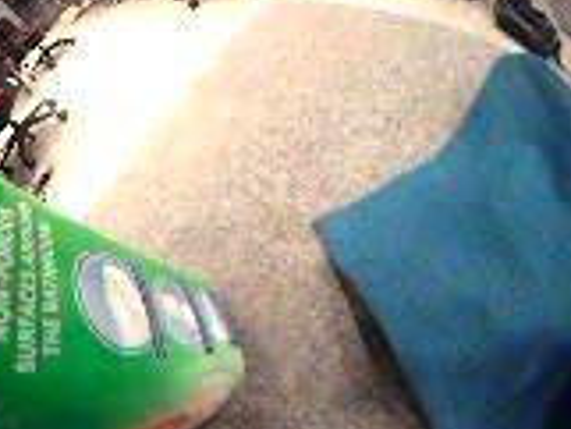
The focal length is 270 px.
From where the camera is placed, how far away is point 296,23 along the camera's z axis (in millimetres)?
221

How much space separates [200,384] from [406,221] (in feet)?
0.349

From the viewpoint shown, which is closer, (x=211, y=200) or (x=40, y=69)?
(x=211, y=200)

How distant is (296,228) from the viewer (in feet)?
0.472

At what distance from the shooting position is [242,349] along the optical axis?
122 millimetres

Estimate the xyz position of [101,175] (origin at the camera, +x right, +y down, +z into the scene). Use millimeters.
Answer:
(-777, -177, 957)

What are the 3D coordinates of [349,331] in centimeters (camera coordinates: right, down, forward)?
(3.1, 5.1, 11.9)

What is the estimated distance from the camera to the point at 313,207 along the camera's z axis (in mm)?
147

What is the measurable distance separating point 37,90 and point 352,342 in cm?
296.7

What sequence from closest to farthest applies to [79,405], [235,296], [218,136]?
[79,405]
[235,296]
[218,136]

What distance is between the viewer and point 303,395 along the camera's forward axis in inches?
4.34

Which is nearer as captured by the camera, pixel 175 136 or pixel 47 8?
pixel 175 136

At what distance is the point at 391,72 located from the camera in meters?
0.177

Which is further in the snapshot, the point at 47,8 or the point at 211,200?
the point at 47,8

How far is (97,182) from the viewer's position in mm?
943

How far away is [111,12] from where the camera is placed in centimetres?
201.8

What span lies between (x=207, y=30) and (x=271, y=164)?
156.8 cm

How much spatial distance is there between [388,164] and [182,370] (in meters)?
0.139

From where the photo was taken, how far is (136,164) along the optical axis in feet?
0.593

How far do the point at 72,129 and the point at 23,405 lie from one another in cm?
171.3

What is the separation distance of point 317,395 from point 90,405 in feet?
0.327

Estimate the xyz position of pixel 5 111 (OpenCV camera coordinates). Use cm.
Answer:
(-159.1, -66.1, 92.9)

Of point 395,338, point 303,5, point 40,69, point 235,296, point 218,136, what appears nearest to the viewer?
point 395,338
